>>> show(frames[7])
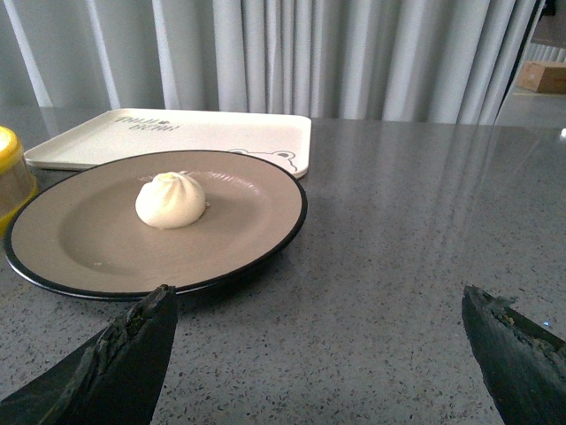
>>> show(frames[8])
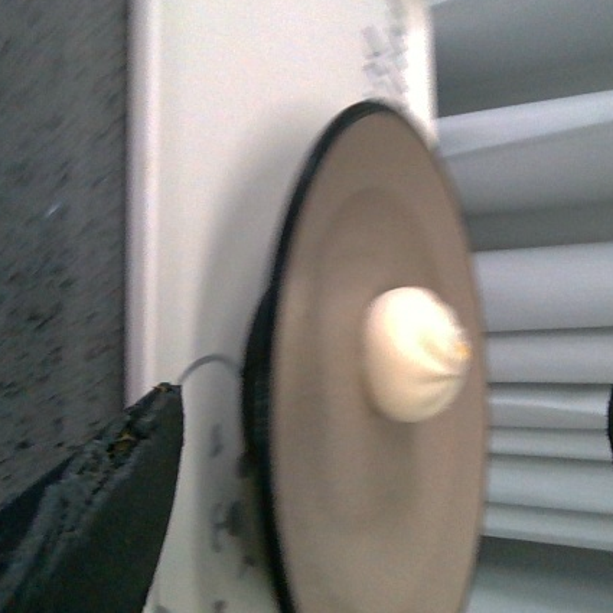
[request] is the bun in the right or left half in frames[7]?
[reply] left
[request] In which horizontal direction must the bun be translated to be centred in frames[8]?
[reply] left
